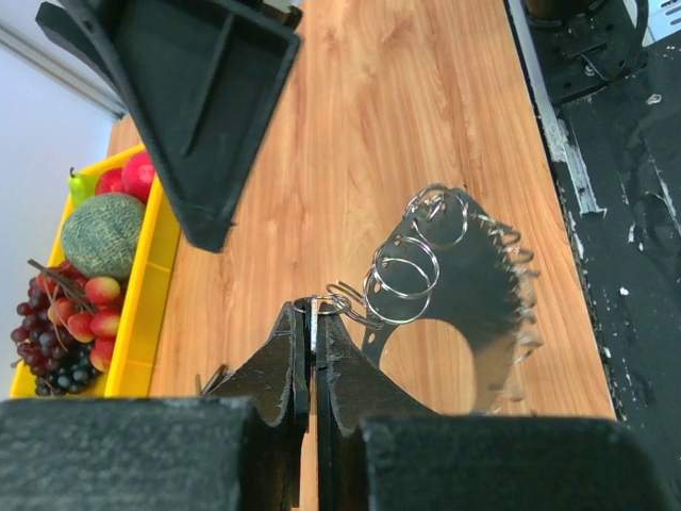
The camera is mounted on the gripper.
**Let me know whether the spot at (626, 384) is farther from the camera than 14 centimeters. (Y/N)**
Y

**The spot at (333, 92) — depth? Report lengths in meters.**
0.559 meters

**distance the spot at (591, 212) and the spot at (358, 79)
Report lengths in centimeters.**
30.7 centimeters

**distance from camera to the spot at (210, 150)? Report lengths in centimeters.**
15.6 centimeters

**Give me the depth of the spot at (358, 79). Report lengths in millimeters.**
543 millimeters

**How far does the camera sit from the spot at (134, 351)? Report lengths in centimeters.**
53.7 centimeters

